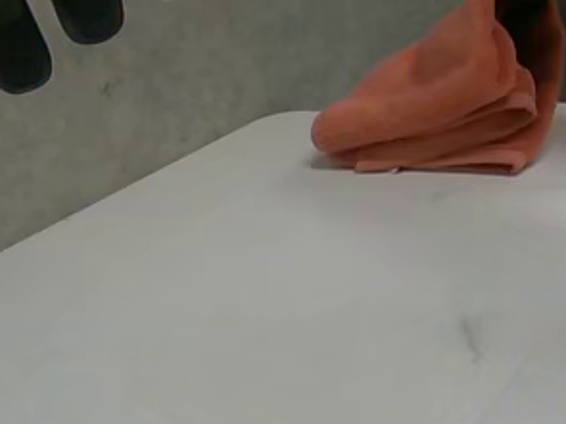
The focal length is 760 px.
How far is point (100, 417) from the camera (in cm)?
42.1
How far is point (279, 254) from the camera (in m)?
0.571
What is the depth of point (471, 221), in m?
0.552
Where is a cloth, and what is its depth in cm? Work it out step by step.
Position in the image: (432, 108)
Edge pixels: (385, 172), (562, 24)
Size in the image = √((562 − 385)² + (172 − 24)²) = 231 px
True size ≈ 19.0 cm
Depth = focal length × true size ÷ size in the image = 760 × 19.0 ÷ 231 = 62.5 cm
